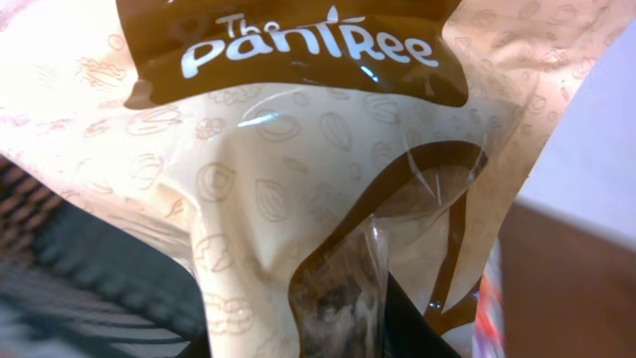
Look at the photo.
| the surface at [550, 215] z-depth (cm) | 58.4 |
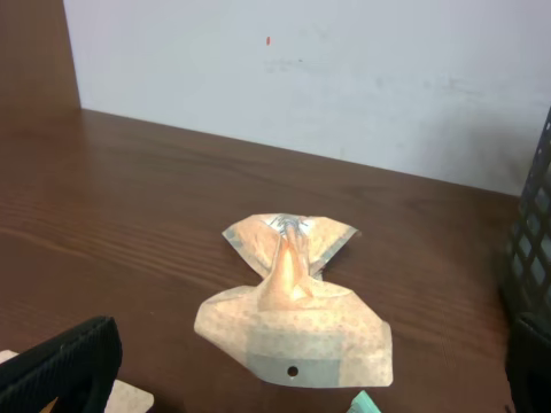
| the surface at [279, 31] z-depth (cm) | 54.8 |
